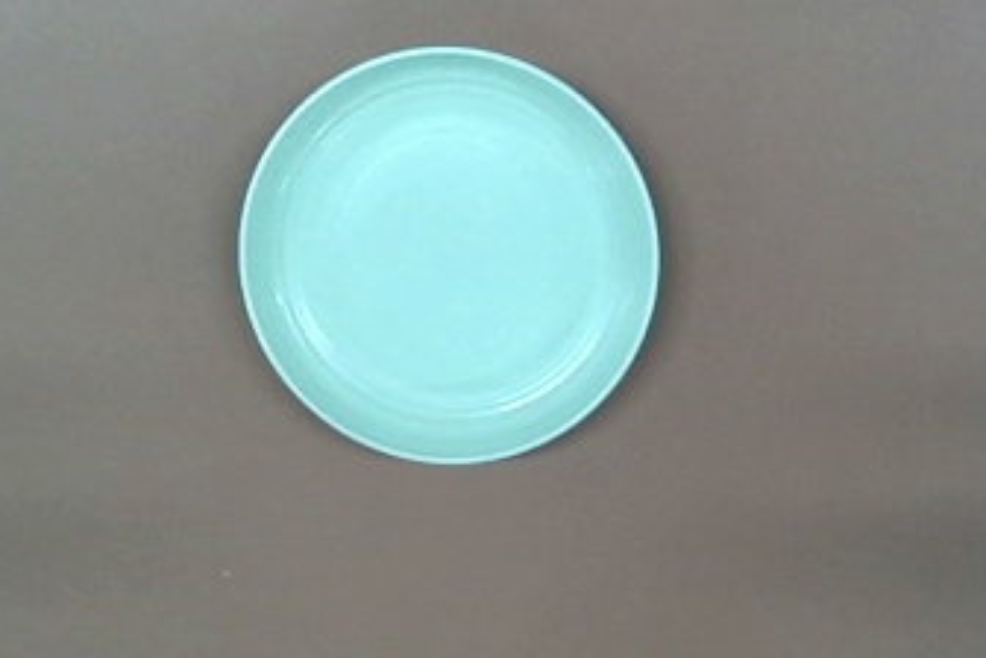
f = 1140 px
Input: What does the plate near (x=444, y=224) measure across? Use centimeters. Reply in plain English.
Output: Side to side, the width of the plate near (x=444, y=224) is about 19.8 centimeters.
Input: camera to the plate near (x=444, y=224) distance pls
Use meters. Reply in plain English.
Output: The range from the camera to the plate near (x=444, y=224) is 0.554 meters.
